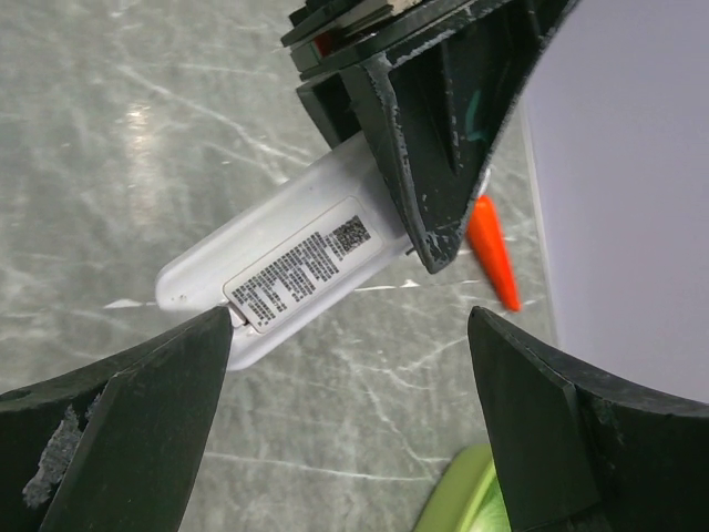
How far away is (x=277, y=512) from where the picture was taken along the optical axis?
380 mm

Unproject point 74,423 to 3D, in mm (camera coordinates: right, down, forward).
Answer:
(-47, 26, 70)

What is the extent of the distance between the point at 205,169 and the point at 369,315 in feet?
0.724

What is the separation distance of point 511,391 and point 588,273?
64.2cm

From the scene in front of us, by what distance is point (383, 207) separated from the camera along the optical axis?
0.158 meters

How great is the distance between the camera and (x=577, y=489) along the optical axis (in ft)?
0.236

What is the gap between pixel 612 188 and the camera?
0.637 m

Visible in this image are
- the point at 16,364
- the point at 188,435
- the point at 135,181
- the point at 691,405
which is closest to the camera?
the point at 691,405

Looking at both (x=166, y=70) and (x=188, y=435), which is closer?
(x=188, y=435)

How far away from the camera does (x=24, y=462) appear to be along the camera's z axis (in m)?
0.060

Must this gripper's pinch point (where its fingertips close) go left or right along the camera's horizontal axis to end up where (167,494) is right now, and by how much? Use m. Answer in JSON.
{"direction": "left", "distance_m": 0.041}

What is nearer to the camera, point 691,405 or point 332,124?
point 691,405

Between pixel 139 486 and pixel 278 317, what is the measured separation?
0.230 feet

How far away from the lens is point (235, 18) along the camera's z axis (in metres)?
0.429

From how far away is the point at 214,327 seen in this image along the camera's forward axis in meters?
0.132

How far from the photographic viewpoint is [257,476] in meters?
0.375

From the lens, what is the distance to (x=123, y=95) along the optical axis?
356 millimetres

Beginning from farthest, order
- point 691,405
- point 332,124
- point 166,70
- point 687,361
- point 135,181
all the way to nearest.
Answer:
point 687,361, point 166,70, point 135,181, point 332,124, point 691,405

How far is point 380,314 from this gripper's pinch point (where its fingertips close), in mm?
336

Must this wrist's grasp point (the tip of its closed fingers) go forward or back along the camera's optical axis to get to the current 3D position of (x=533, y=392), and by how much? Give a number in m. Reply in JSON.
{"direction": "back", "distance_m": 0.058}

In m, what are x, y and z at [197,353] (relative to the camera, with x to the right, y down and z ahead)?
(-0.045, 0.025, 0.120)

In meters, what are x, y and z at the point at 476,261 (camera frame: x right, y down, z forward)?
(0.155, -0.003, 0.593)

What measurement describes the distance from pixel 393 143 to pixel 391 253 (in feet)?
0.158

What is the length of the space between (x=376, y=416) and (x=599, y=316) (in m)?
0.403

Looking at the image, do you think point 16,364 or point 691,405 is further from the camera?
point 16,364

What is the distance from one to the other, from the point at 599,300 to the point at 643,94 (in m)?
0.298

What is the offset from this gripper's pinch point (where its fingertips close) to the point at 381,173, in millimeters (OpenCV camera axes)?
(12, -49, -1)
